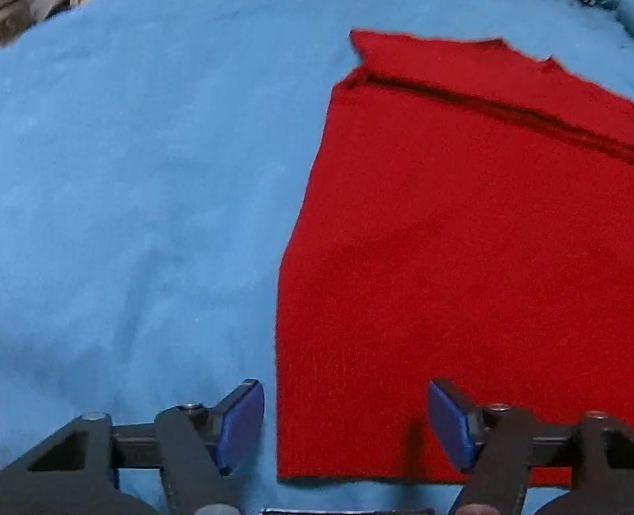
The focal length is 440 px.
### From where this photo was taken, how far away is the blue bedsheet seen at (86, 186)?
24.2 centimeters

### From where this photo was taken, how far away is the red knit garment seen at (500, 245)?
23.3 centimeters

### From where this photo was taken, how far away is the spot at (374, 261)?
21.5 centimeters

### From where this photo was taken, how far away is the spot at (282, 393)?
16.7 centimeters

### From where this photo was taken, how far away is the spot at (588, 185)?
29.9 centimeters

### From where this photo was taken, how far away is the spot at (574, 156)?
32.8 centimeters

